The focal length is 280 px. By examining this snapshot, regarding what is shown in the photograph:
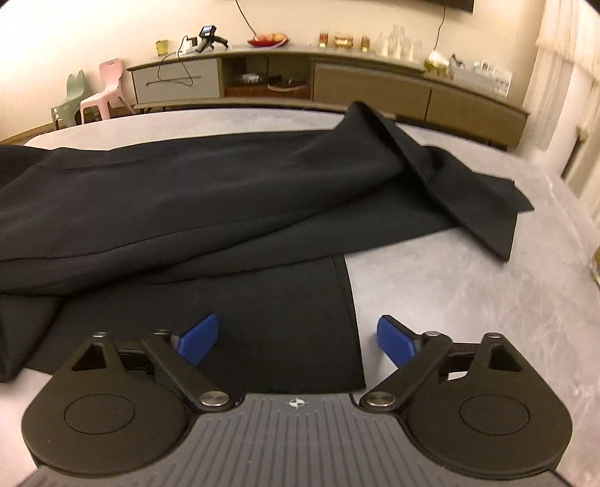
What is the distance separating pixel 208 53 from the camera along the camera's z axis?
3.761 feet

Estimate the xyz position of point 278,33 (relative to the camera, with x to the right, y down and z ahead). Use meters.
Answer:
(-0.111, -1.272, 1.268)

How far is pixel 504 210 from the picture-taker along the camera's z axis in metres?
0.221

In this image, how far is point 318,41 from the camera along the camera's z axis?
4.204ft

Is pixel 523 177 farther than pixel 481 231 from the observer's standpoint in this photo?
Yes

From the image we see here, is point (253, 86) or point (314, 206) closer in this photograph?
point (314, 206)

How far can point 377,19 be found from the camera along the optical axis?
3.637 ft

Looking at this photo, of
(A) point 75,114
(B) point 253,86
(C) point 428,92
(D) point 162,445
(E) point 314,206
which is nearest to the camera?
(D) point 162,445

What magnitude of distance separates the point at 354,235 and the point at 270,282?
2.79 inches

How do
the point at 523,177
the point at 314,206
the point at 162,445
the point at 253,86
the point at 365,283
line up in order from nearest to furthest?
1. the point at 162,445
2. the point at 365,283
3. the point at 314,206
4. the point at 523,177
5. the point at 253,86

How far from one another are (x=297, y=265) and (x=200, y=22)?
1.883 m

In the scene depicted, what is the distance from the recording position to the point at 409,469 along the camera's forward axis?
0.039 m

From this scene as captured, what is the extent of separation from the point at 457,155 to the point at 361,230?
0.762 feet

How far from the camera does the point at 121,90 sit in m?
1.604

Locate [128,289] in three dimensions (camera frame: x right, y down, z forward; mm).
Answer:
(-120, 26, 172)

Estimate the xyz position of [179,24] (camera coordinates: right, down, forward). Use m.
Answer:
(-0.766, -1.471, 1.237)

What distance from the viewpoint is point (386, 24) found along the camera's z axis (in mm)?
1118

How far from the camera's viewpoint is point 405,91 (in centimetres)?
111.4

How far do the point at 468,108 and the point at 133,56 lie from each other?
2182 mm

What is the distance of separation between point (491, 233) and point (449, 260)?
0.059 m

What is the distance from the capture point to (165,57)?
48.51 inches

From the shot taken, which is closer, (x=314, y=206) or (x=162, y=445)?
(x=162, y=445)

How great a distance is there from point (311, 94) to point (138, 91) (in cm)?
106.0
